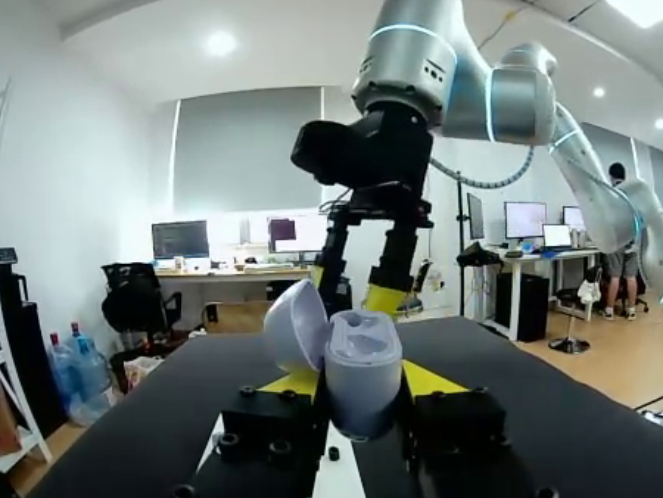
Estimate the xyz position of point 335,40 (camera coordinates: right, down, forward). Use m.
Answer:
(-0.010, -1.563, 1.957)

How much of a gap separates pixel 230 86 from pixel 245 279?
6.135ft

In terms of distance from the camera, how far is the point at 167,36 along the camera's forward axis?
5.214ft

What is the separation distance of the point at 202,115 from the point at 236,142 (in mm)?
514

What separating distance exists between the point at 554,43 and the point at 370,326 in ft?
8.716

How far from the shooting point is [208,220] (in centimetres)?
284.1

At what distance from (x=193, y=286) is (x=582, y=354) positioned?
10.777ft

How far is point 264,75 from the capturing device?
248.9cm

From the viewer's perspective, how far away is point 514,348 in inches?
18.83

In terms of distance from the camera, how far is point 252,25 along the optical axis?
1.689 m

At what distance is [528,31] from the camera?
1.452 m

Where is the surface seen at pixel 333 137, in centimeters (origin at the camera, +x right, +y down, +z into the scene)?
(0.1, -8.5, 22.8)

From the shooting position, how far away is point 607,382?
45.47 inches

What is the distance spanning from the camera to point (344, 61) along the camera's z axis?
7.512ft

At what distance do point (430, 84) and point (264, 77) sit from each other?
9.192 ft

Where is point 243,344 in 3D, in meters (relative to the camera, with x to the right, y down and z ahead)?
(-0.196, 0.208, 0.644)

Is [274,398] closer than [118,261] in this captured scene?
Yes

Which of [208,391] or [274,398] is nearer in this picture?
[274,398]

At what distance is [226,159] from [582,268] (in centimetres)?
405.1

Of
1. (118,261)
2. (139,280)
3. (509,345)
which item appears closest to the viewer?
(509,345)

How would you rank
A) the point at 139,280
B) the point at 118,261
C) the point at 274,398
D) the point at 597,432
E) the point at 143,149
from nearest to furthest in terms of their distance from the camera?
1. the point at 274,398
2. the point at 597,432
3. the point at 139,280
4. the point at 118,261
5. the point at 143,149

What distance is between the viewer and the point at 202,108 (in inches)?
109.60

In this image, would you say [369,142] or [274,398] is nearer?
[274,398]
